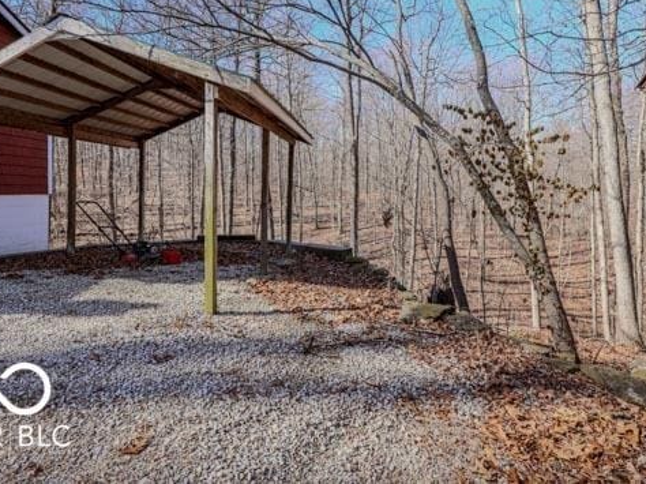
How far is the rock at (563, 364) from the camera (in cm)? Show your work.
Endpoints: (546, 361), (579, 370)
True span ≈ 27.2 cm
Apparent span = sqrt((579 - 546)^2 + (370 - 361)^2) = 34 px
Focal length ≈ 490 px
Distance = focal length * true span / apparent span = 490 * 27.2 / 34 = 392.0 cm
